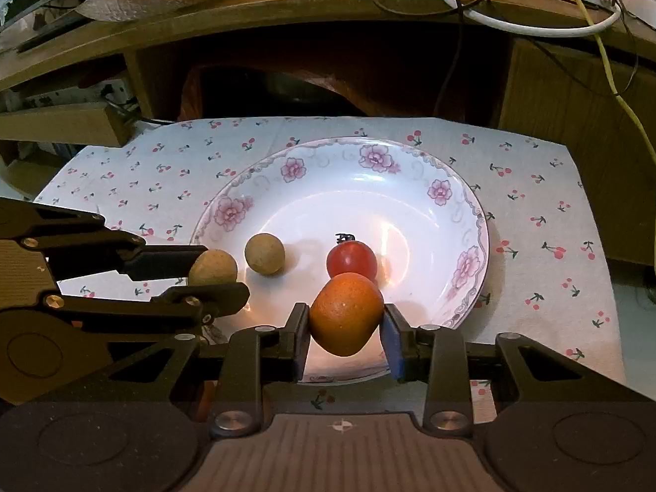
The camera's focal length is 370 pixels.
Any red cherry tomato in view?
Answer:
Yes.
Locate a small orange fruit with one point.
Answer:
[345, 313]
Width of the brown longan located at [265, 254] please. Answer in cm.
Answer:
2.6
